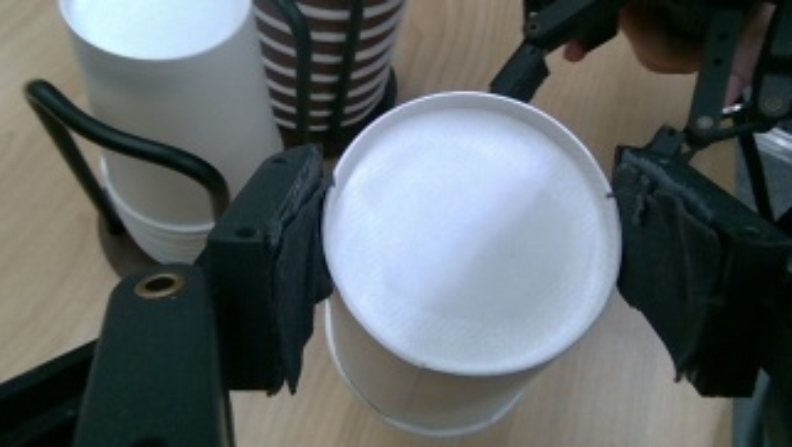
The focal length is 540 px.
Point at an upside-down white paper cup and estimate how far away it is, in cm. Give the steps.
Position in the image: (465, 250)
Edge pixels: (329, 263), (618, 263)
Apparent size = 618 − 329 = 289 px
Physical size ≈ 5.2 cm
Depth = focal length × physical size ÷ apparent size = 540 × 5.2 ÷ 289 = 9.7 cm
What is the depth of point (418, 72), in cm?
36.3
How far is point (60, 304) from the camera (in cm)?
24.3
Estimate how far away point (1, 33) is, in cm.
31.3
